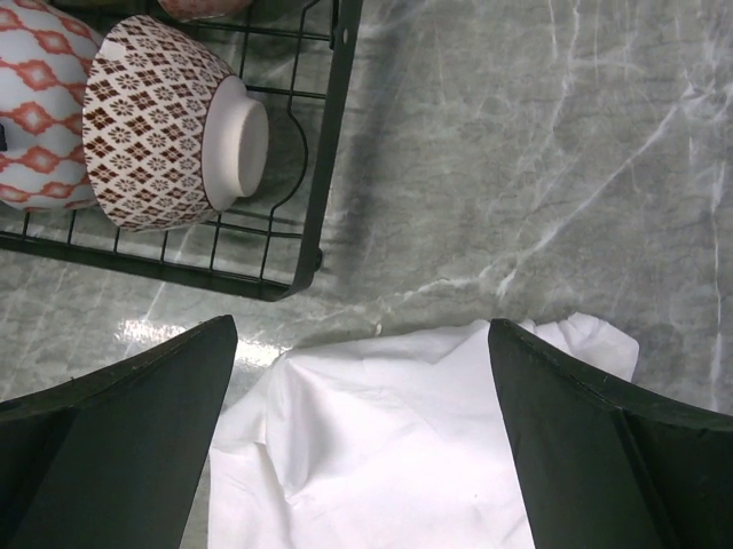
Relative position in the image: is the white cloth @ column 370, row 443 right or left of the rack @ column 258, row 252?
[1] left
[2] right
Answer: 2
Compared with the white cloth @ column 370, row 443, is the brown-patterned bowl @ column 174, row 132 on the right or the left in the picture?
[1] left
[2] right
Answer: 1
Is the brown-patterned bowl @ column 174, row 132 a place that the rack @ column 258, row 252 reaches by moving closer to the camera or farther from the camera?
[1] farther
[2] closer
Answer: 2
